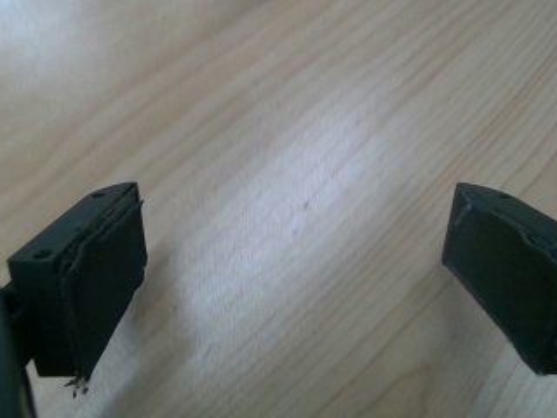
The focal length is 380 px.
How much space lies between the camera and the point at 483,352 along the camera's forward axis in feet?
0.339

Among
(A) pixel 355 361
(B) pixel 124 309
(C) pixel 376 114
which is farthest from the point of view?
(C) pixel 376 114

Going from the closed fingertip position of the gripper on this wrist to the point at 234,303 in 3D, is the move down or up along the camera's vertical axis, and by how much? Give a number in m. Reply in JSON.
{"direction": "down", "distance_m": 0.025}

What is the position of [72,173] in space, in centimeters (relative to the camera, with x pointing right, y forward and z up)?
(-6.7, 12.1, 1.2)

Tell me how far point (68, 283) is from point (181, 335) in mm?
48

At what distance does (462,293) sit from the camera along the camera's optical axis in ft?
0.361

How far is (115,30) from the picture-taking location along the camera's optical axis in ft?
0.484

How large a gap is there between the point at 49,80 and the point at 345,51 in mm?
111

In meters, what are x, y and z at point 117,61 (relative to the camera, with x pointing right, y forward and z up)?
(-0.061, 0.141, 0.056)

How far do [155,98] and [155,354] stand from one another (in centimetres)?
8.6

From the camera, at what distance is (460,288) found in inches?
4.35

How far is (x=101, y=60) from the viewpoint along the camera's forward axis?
5.55 inches

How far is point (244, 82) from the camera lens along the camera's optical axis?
13.9 cm

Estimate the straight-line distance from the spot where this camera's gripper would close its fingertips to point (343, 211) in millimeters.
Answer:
15

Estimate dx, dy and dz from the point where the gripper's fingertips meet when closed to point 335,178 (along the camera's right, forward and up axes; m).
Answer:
(0.011, 0.012, 0.012)

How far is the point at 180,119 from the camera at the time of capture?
13.1 centimetres

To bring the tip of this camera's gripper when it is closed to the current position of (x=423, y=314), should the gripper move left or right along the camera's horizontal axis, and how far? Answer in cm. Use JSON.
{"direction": "right", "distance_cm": 3.3}

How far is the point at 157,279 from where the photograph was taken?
0.108 m

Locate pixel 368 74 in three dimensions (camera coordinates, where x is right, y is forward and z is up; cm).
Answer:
(3.4, 14.3, 5.1)

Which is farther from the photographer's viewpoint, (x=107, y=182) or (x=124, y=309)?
(x=107, y=182)

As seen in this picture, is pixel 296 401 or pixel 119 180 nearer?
pixel 296 401

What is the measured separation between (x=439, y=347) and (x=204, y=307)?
0.066m

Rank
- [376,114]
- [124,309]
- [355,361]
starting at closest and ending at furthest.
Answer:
[124,309] → [355,361] → [376,114]

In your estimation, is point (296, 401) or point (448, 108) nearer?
point (296, 401)

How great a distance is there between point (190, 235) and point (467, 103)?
4.32 inches

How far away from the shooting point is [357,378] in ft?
0.326

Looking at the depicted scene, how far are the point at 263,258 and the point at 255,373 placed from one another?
3.1 centimetres
